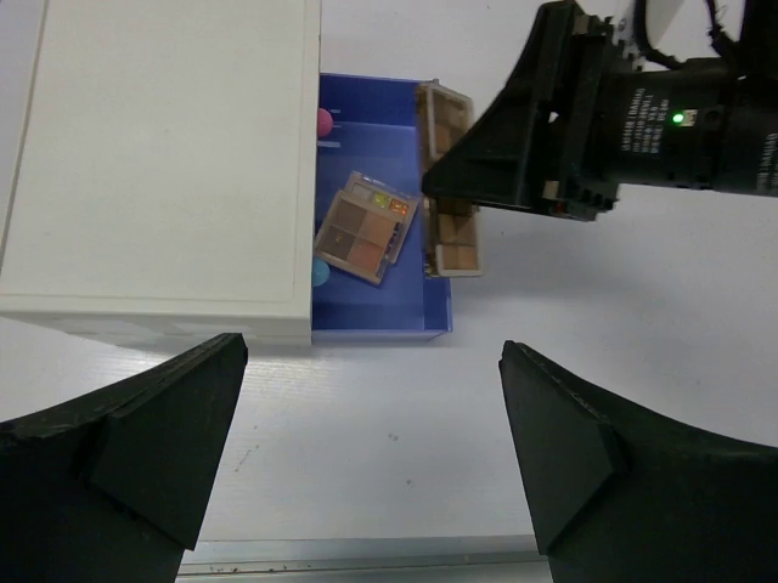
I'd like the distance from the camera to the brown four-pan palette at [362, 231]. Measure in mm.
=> 429 millimeters or so.
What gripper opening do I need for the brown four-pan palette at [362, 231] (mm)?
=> Best guess: 75 millimeters.
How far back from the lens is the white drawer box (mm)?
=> 270 millimeters.
